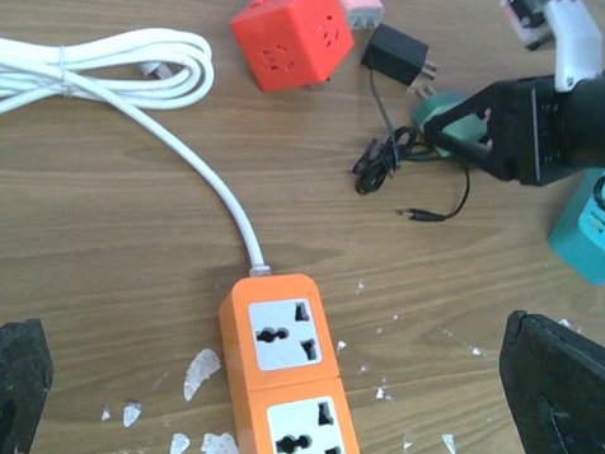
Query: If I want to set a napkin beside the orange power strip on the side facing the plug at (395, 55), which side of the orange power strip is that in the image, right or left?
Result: right
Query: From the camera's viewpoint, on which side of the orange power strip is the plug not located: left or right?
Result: left
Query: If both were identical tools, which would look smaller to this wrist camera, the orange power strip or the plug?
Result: the plug
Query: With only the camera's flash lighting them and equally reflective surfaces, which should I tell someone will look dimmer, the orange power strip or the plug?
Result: the plug
